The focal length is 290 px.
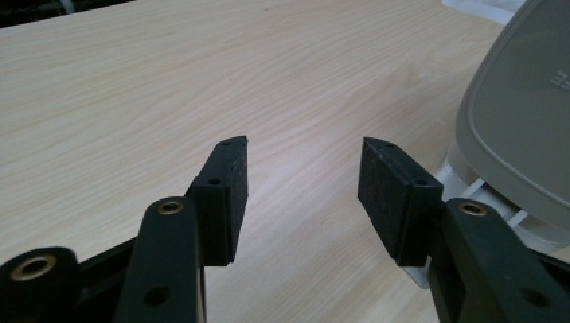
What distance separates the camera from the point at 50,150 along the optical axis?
237mm

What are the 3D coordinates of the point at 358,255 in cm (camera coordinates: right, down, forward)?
(5.0, 6.4, 20.1)

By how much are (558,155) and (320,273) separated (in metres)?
0.137

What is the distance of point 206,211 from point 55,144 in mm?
235

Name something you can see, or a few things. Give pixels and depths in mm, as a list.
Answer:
- lid (520, 121): 106 mm

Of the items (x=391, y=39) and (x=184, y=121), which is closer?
(x=184, y=121)

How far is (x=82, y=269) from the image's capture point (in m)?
0.065

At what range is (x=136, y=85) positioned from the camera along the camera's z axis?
0.296 m

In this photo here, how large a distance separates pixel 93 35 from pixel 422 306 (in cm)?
43.4

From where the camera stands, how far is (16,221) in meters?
0.198

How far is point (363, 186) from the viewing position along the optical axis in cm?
12.1

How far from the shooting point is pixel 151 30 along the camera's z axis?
0.366 meters

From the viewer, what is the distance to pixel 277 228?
20.9 cm

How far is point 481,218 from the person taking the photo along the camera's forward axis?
7.0 centimetres

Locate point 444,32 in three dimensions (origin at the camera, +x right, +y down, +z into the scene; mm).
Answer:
(231, -187, 420)

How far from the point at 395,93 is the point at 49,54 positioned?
383mm

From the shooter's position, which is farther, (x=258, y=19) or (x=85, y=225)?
(x=258, y=19)

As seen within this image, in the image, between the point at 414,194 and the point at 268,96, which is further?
the point at 268,96
